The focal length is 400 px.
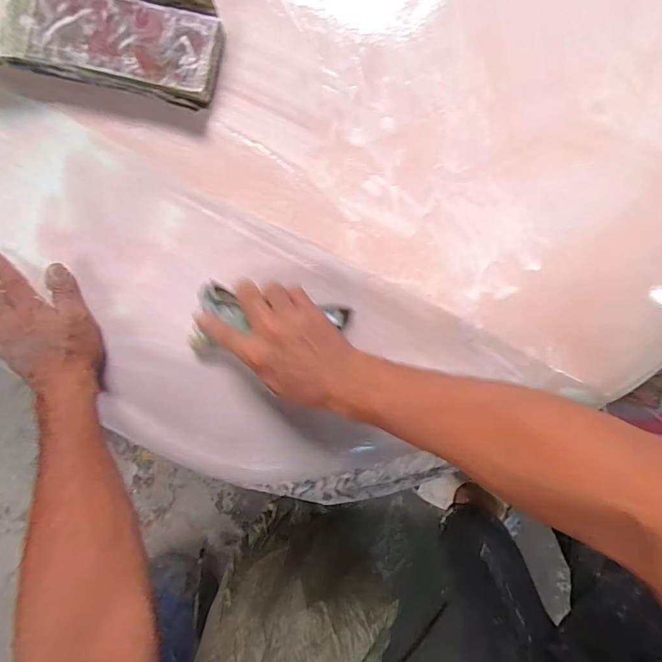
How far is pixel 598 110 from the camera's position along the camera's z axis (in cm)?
37.2

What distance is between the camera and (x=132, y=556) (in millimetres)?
320

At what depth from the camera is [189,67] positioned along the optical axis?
0.37m

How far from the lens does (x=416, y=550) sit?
5.330 ft

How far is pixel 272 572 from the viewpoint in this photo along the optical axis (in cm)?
139.2

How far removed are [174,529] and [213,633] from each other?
0.47 meters

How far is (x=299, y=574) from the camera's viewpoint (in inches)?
51.47

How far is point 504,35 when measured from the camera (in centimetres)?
36.1

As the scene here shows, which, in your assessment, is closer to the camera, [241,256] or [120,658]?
[120,658]

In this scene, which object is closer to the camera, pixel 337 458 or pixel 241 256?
pixel 241 256

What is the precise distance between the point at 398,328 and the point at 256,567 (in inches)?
51.23

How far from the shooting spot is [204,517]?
65.21 inches

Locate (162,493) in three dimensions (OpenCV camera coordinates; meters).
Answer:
(-0.693, 0.663, 1.731)

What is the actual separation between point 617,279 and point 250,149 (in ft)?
1.35

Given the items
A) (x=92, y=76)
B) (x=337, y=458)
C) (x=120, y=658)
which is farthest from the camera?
(x=337, y=458)

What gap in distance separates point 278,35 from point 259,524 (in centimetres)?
150.7

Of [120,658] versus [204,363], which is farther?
[204,363]

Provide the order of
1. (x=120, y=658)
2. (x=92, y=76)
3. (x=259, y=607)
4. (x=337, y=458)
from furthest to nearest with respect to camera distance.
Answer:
1. (x=259, y=607)
2. (x=337, y=458)
3. (x=92, y=76)
4. (x=120, y=658)

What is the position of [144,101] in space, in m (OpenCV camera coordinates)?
(-0.178, -0.223, 0.377)

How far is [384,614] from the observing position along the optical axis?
1192 millimetres

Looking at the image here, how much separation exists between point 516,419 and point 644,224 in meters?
0.30

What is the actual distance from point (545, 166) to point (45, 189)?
1.697ft

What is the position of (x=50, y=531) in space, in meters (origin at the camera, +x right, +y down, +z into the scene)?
(-0.207, 0.147, 0.314)
